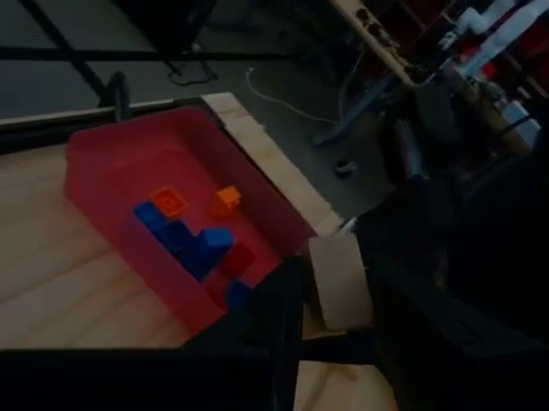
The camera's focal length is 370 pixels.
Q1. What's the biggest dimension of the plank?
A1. 1.0 inches

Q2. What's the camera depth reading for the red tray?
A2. 17.4 inches

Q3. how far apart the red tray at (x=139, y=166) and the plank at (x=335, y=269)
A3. 16.0 inches

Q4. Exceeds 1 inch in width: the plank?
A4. no

